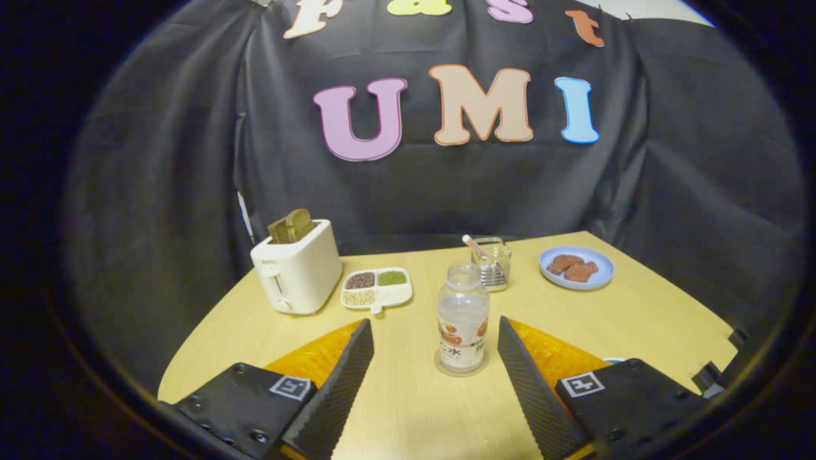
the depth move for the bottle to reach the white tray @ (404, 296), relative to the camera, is farther
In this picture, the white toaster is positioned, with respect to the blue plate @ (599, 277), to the left.
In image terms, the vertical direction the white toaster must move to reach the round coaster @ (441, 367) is down.
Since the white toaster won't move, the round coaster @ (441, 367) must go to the left in the image to meet it.
